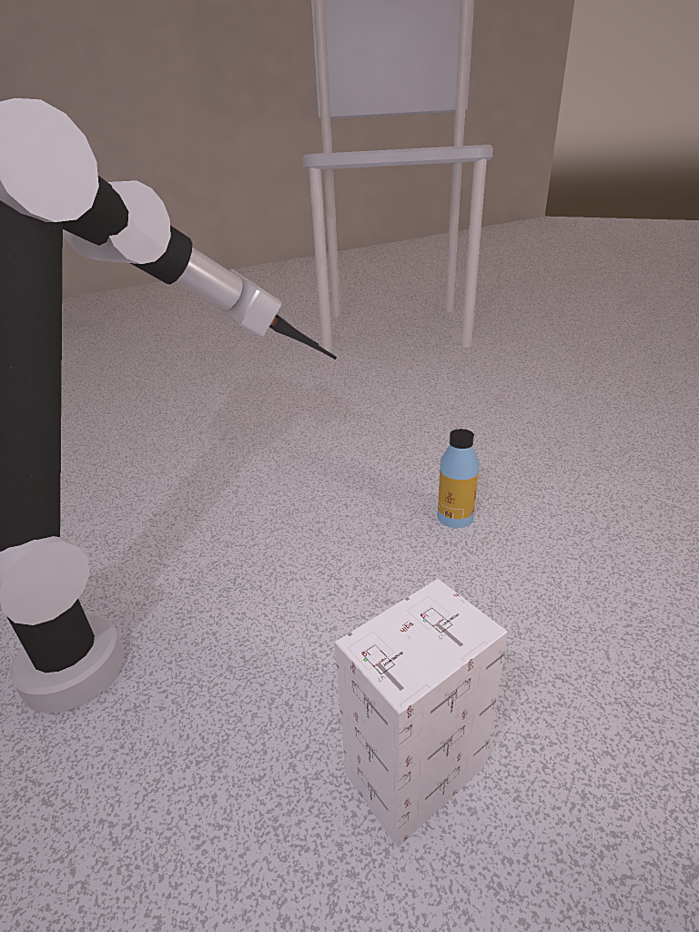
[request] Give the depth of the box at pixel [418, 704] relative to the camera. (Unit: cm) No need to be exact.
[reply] 29cm
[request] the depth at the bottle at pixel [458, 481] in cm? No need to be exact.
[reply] 64cm
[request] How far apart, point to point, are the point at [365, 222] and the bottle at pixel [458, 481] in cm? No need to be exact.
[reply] 295cm
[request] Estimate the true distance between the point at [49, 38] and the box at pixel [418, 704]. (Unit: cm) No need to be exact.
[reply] 260cm
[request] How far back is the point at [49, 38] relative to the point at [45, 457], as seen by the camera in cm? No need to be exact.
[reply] 146cm
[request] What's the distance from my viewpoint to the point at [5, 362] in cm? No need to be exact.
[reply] 37cm
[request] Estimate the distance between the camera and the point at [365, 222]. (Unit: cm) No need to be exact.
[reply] 315cm
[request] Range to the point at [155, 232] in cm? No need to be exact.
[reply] 49cm
